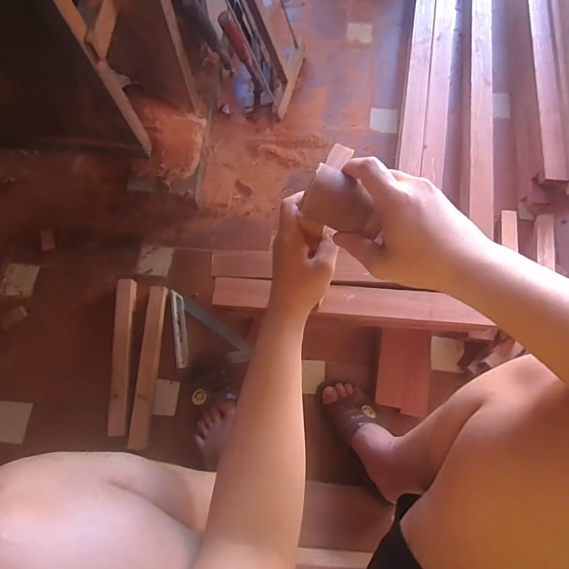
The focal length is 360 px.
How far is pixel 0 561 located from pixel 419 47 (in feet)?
4.06

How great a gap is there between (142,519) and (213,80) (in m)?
0.97

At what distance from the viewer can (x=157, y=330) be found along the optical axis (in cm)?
77.4

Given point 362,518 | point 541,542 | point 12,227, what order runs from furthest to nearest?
point 12,227
point 362,518
point 541,542

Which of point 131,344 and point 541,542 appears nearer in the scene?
point 541,542

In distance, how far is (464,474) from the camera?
0.32m

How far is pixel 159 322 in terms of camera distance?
0.78 m

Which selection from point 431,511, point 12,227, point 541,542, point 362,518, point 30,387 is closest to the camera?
point 541,542

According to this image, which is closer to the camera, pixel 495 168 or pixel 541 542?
pixel 541 542

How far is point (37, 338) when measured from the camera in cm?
77.5

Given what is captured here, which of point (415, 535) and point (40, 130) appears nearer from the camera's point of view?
point (415, 535)

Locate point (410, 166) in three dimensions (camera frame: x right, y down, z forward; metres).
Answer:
(0.309, -0.290, 0.878)

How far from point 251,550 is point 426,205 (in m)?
0.32

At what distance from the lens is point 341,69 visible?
102.2cm

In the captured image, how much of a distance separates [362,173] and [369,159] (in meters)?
0.01

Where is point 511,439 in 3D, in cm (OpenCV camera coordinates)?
(18.6, 12.8, 29.4)

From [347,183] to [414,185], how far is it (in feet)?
0.19

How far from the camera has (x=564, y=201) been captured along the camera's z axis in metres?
0.90

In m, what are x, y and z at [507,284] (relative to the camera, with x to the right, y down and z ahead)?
(0.160, 0.000, 0.257)

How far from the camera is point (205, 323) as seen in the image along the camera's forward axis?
80.4 centimetres

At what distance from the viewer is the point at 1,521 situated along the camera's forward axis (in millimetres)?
257

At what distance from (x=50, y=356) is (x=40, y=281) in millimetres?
180

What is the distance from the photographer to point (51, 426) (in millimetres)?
758
